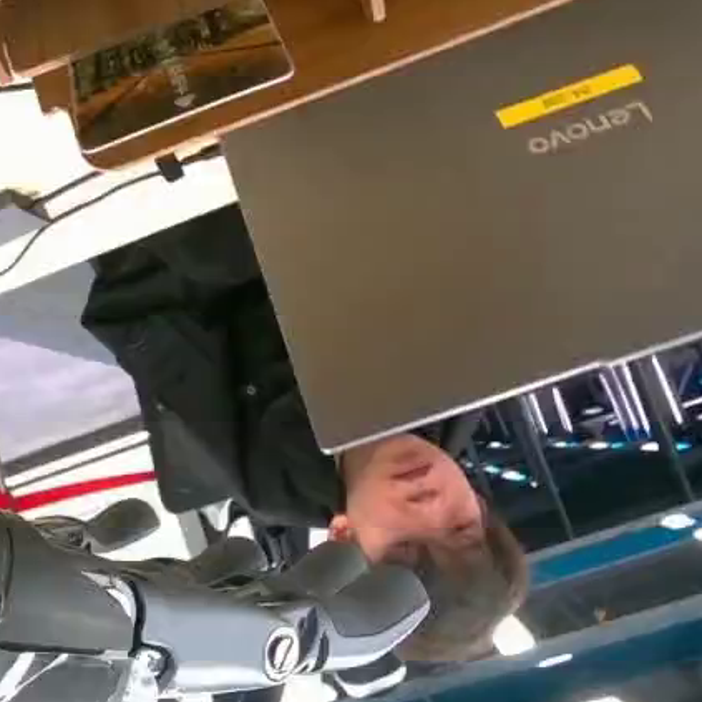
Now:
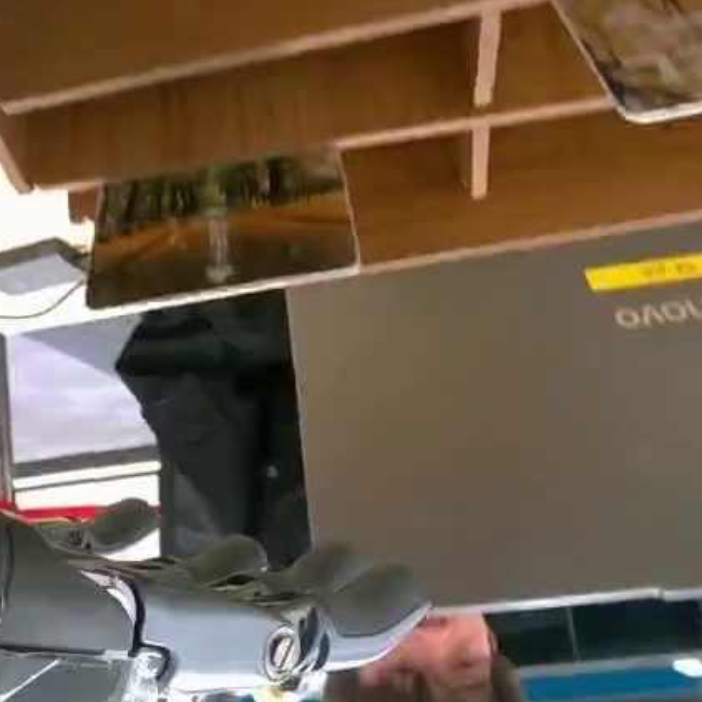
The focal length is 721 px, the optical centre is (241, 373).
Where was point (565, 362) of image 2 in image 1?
[491, 193]
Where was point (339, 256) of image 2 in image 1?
[277, 65]
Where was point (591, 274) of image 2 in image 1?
[501, 113]
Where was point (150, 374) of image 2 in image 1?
[117, 322]
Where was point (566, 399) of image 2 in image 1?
[498, 223]
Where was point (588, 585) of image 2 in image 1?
[541, 369]
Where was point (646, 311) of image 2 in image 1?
[553, 136]
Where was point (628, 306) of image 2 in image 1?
[537, 134]
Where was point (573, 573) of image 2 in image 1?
[528, 363]
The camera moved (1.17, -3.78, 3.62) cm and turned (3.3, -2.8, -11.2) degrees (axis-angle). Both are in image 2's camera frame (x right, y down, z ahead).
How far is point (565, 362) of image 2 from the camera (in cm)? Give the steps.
In image 1: (491, 193)
Lens distortion: small
Without the rotation = (491, 193) rotated by (-3.3, 2.8, 11.2) degrees = (555, 289)
Parallax in y = 289 - 362 = -73 px
Pixels from centre = 289 - 373 = -84 px
Depth = (focal length * move down - pixels from centre * move ahead) / parallax = (721 * (-3.78) - (-84) * 3.62) / (-73) = (-2725.38 - (-304.08)) / (-73) = -2421.3 / (-73) = 33.2 cm
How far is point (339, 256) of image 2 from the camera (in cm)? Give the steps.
In image 1: (277, 65)
Lens distortion: small
Without the rotation = (277, 65) rotated by (-3.3, 2.8, 11.2) degrees = (365, 127)
Parallax in y = 127 - 256 = -129 px
Pixels from centre = 127 - 373 = -246 px
Depth = (focal length * move down - pixels from centre * move ahead) / parallax = (721 * (-3.78) - (-246) * 3.62) / (-129) = (-2725.38 - (-890.52)) / (-129) = -1834.86 / (-129) = 14.2 cm
